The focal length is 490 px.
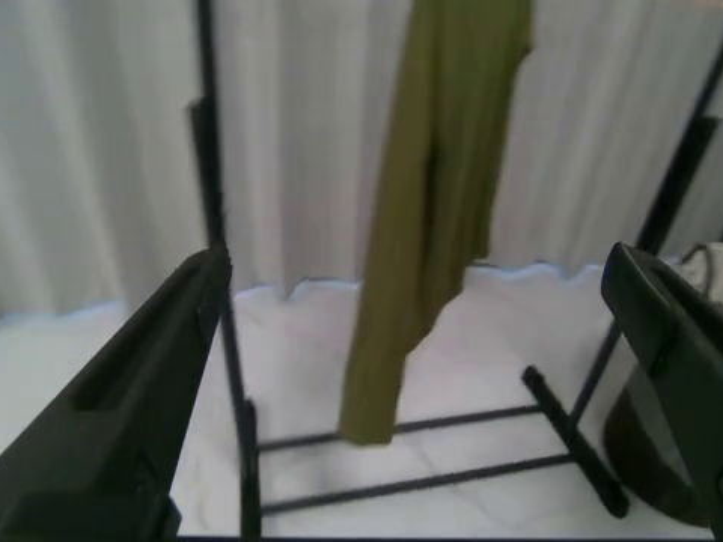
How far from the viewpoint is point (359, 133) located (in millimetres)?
1278

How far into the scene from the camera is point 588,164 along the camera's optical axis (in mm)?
1501

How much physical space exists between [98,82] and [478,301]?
45.95 inches

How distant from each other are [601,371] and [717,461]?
0.948m

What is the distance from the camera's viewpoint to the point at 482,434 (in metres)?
1.117

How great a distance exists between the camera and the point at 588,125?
1.436 m

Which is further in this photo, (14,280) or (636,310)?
(14,280)

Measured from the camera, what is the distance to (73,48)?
3.385 feet

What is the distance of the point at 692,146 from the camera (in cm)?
73.4

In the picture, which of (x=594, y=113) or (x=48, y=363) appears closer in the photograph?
(x=48, y=363)

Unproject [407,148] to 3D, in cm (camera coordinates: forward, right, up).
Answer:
(53.3, 5.1, 13.3)

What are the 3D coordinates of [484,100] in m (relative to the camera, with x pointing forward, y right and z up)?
(0.562, 0.143, 0.198)

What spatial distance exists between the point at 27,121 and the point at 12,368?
0.583 m

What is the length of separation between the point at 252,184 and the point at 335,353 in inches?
19.75

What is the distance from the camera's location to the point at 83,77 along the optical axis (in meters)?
1.069

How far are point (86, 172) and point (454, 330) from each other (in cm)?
103.2

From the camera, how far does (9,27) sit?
3.289 ft

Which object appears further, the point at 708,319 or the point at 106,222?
the point at 106,222

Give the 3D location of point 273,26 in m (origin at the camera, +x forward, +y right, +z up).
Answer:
(1.093, -0.193, 0.543)

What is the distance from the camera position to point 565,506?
0.972 metres

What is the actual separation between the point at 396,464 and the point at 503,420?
293 millimetres

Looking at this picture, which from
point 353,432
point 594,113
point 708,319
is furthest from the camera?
point 594,113

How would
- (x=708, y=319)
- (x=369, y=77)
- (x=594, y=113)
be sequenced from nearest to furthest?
(x=708, y=319)
(x=369, y=77)
(x=594, y=113)
